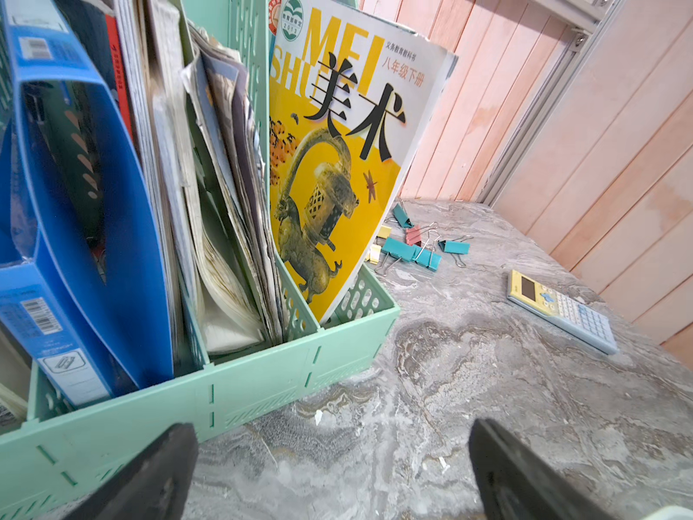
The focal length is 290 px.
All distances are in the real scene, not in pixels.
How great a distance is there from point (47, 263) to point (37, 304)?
16 millimetres

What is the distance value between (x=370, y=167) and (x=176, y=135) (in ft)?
0.478

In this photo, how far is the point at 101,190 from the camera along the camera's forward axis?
0.292 m

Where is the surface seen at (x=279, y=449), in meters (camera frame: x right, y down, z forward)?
(-0.054, 0.142, 0.227)

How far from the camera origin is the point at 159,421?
16.9 cm

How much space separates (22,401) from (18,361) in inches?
1.45

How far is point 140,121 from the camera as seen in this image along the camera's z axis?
131 millimetres

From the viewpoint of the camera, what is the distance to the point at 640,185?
568 millimetres

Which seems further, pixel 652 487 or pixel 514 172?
pixel 514 172

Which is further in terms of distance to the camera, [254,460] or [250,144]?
[254,460]

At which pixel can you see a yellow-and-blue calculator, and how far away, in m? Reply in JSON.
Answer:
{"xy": [561, 310], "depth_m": 0.470}

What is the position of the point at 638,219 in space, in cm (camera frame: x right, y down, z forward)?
(54.0, -7.1, 57.0)

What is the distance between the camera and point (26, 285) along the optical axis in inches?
4.09

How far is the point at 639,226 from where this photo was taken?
56.9 cm

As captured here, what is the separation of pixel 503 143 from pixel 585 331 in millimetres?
458

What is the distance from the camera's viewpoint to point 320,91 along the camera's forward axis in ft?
0.857

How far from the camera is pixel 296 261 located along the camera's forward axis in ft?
1.066

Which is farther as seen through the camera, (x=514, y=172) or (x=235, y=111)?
(x=514, y=172)
